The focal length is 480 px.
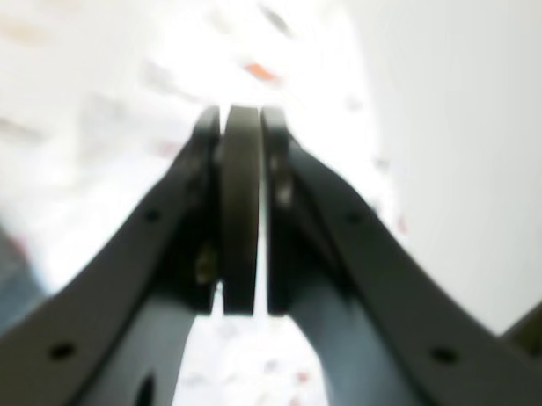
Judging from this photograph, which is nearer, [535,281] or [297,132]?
[297,132]

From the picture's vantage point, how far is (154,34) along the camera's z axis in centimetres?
16.7

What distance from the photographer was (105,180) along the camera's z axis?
173 millimetres

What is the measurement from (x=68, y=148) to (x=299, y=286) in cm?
10.8

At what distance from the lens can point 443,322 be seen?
0.213 feet

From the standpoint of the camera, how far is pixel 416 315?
0.216 feet

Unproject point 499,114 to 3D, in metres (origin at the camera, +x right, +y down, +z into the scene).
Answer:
(0.122, -0.048, 0.262)

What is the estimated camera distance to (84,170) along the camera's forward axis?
0.168 metres

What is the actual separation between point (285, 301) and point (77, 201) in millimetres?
102

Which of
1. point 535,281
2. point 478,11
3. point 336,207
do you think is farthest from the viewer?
point 535,281

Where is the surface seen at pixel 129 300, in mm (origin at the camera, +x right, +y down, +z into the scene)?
(-20, 13, 66)

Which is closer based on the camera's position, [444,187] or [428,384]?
[428,384]

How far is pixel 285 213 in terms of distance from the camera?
0.302 feet

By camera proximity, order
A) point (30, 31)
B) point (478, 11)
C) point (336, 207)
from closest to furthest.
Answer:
point (336, 207) → point (30, 31) → point (478, 11)

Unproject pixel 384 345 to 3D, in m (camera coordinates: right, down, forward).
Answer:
(0.014, 0.018, 0.062)

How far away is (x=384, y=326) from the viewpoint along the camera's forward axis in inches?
2.51

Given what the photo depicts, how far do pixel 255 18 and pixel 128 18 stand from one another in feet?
0.161

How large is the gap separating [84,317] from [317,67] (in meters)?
0.162

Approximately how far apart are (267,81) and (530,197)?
0.621ft

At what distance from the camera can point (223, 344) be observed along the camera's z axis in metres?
0.216

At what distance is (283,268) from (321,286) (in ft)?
0.048

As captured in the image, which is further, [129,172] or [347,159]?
[347,159]

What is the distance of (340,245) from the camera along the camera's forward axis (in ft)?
0.256
